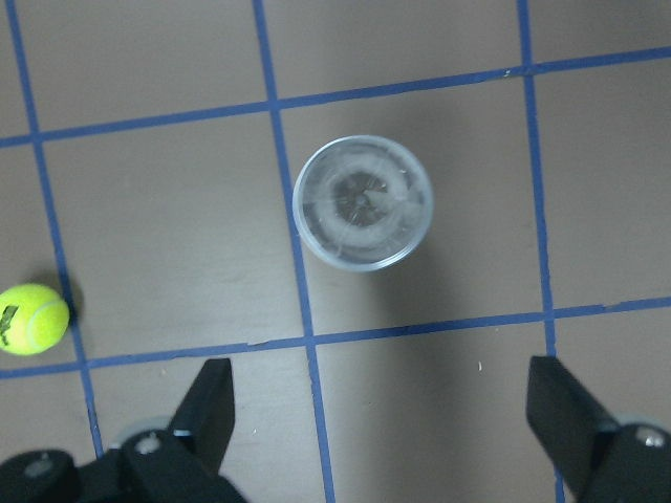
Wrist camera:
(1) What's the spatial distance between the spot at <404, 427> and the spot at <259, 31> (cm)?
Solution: 41.5 cm
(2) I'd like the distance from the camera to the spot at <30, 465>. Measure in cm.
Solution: 9.2 cm
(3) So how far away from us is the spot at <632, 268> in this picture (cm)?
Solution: 47.8 cm
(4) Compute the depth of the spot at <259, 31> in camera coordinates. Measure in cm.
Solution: 46.2 cm
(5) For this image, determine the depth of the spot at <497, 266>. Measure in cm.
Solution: 48.2 cm
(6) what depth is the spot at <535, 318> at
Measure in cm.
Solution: 48.7 cm
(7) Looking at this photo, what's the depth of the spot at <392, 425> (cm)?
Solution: 50.4 cm
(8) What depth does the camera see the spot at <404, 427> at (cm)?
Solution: 50.4 cm
